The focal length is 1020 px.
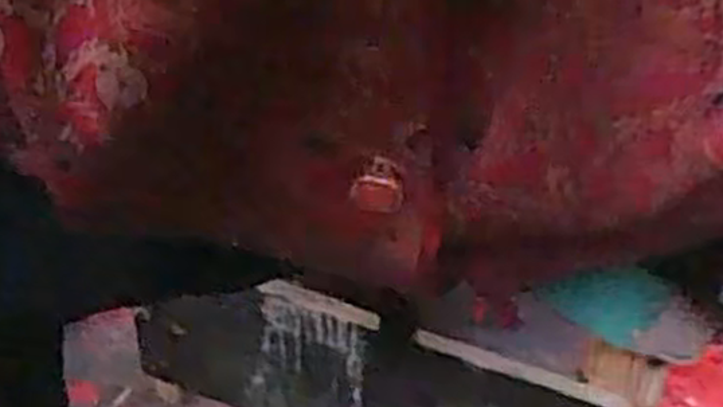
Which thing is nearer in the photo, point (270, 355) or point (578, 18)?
point (578, 18)

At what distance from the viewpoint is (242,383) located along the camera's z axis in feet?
2.12

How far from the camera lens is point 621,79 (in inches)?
7.99

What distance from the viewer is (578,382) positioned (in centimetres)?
52.9

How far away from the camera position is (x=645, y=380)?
52.4 centimetres

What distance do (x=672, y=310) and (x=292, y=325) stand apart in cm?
21.9

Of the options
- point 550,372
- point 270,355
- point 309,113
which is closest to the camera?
point 309,113

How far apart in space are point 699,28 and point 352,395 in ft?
1.44

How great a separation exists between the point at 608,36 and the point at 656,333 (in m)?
0.30

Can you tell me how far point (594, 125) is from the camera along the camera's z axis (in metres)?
0.21

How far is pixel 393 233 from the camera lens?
239mm

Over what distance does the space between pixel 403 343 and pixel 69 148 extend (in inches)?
15.19

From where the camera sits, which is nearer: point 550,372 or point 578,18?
point 578,18

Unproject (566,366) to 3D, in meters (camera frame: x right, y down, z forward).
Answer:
(0.104, 0.083, 0.528)

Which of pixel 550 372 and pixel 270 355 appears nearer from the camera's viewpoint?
pixel 550 372

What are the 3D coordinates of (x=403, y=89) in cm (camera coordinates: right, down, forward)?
(0.8, -2.2, 20.2)

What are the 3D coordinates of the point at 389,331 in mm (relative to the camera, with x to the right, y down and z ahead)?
(15, 70, 559)

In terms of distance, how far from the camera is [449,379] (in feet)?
1.84

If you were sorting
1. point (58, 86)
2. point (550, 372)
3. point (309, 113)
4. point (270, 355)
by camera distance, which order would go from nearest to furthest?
point (58, 86) → point (309, 113) → point (550, 372) → point (270, 355)

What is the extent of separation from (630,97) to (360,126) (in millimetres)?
53

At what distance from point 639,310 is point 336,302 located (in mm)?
170

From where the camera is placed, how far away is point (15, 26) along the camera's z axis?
176 millimetres

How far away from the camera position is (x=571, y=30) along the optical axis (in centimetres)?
19.7
